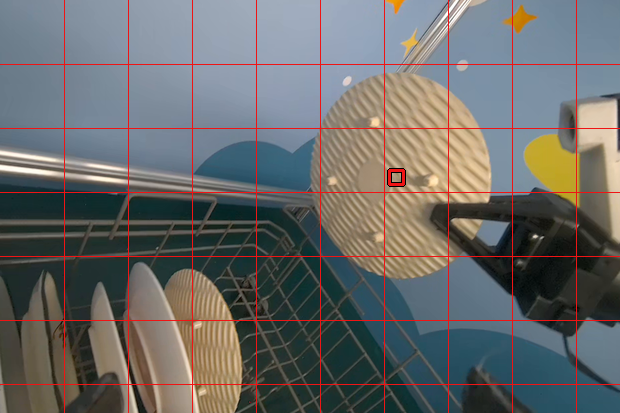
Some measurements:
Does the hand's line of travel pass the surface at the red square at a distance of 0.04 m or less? No
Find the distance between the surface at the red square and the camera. I'd say 0.286 m.
